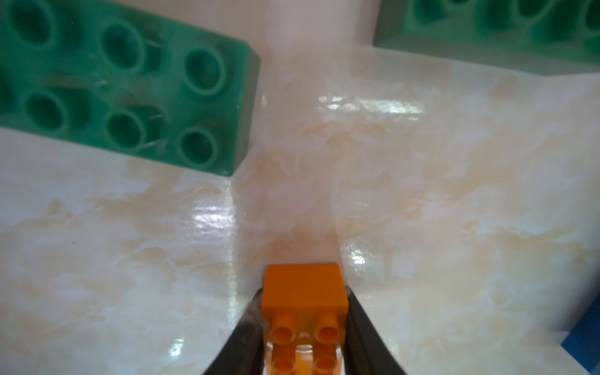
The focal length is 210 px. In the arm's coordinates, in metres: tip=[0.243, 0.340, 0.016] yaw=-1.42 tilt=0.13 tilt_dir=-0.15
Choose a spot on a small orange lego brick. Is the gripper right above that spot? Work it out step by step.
Small orange lego brick: at (305, 285)
Where the gripper would land: (301, 302)
Offset right in the image ≈ 0.001 m
Offset up in the image ≈ 0.016 m
Image right, in the arm's axes = (cos(yaw), sin(yaw)) = (cos(-1.42), sin(-1.42)) = (0.150, -0.989)
Image up, in the arm's axes = (-sin(yaw), cos(yaw)) = (0.989, 0.150)
Move = offset right × image right + offset up × image up = 0.001 × (0.150, -0.989) + 0.016 × (0.989, 0.150) = (0.016, 0.001) m
New position = tip + move = (0.243, 0.340) + (0.016, 0.001) = (0.259, 0.341) m
Length of the move = √(0.016² + 0.001²) = 0.016 m
Lined up (within 0.02 m)? 0.016 < 0.02, so yes
